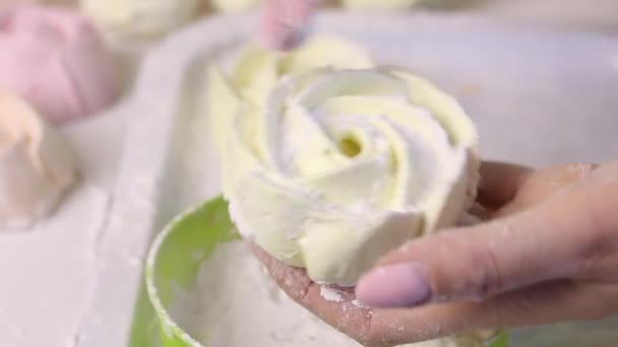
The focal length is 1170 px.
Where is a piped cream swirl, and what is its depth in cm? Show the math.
Location: (346, 166)
Opposite edges: (224, 187), (476, 146)
Span in the image = sqrt((476 - 224)^2 + (187 - 146)^2) = 255 px
Physical span: about 6.2 cm
Depth = focal length * physical span / span in the image = 1170 * 6.2 / 255 = 28.4 cm
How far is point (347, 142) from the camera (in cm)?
29.6
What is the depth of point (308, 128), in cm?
29.3
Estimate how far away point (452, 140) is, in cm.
28.9
